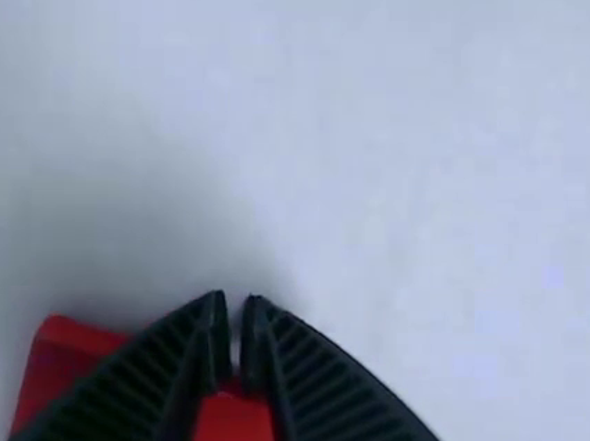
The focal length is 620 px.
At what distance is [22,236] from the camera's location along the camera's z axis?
4.89 inches

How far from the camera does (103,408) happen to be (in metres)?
0.095

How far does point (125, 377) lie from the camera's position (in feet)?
0.336

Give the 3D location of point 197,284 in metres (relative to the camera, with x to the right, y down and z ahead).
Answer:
(-0.021, 0.014, 0.131)

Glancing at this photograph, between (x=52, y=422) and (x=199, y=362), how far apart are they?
3.0 centimetres

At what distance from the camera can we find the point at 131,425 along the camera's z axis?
0.093 meters

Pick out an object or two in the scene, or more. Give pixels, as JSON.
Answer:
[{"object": "red triangle", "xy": [60, 376]}]

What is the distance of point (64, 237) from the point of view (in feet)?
0.409

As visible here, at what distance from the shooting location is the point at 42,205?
0.122m

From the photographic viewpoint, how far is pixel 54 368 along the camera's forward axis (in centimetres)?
12.0

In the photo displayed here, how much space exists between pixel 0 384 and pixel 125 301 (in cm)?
3.6

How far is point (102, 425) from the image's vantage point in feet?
0.302

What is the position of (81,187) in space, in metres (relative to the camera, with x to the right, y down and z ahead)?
(-0.042, -0.006, 0.122)

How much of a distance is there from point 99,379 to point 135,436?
1.3 cm
